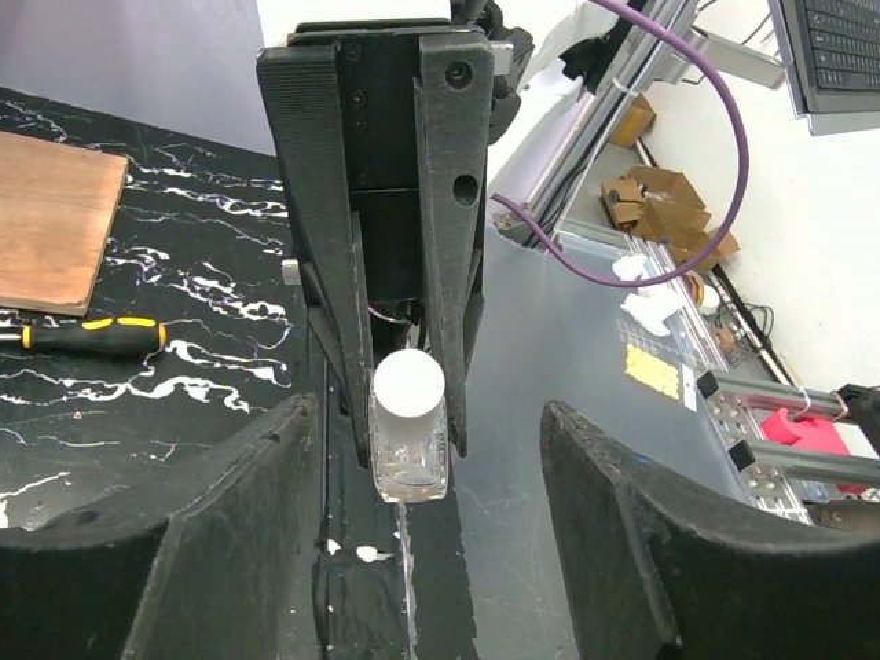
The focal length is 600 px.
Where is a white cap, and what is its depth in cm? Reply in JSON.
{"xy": [410, 377], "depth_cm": 12.9}
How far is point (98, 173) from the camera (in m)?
0.614
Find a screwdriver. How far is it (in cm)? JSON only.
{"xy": [127, 336], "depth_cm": 48.7}
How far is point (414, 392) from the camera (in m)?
0.128
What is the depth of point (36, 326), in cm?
47.2
